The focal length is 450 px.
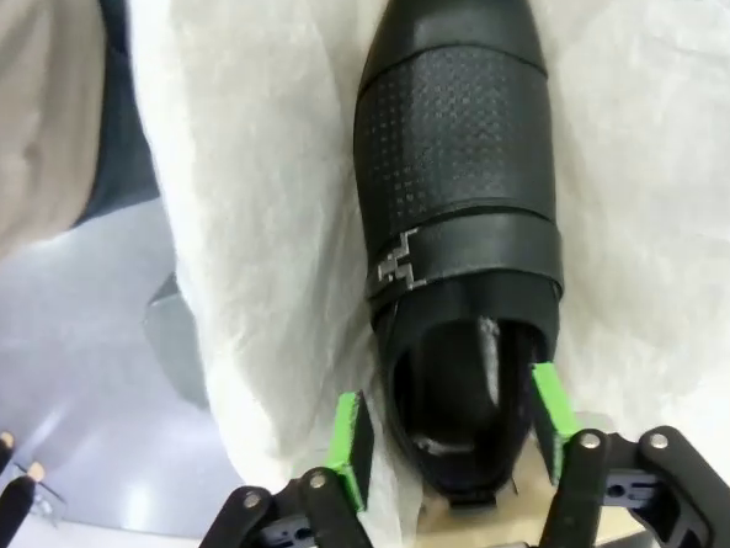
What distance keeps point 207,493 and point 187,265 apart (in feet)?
5.757

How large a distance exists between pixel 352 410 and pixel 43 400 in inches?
75.82

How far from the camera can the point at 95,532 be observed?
5.685 feet

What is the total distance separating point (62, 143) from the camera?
0.291 metres

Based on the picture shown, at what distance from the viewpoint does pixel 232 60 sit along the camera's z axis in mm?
126

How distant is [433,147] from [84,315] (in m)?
1.505

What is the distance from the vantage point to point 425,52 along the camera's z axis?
161mm

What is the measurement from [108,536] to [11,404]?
83.8 cm

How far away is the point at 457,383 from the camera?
0.170 m

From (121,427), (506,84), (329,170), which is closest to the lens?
(506,84)

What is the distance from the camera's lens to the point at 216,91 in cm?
12.3

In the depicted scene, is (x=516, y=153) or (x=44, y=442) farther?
(x=44, y=442)

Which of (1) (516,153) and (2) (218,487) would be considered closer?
(1) (516,153)

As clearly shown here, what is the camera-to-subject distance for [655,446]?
0.084 meters

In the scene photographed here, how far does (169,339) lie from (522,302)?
82.6 cm

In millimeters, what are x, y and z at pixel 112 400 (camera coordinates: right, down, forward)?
(-927, 456, 1412)

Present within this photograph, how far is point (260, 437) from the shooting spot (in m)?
0.149

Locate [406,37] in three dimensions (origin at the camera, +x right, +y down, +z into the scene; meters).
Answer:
(0.016, -0.096, 0.164)

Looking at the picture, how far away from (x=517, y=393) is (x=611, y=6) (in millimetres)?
202

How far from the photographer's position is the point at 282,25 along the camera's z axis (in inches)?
5.54

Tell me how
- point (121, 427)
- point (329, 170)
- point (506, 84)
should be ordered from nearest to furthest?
point (506, 84) → point (329, 170) → point (121, 427)

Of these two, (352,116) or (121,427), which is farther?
(121,427)

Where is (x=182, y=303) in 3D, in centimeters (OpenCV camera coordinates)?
(-34.6, 5.4, 80.1)
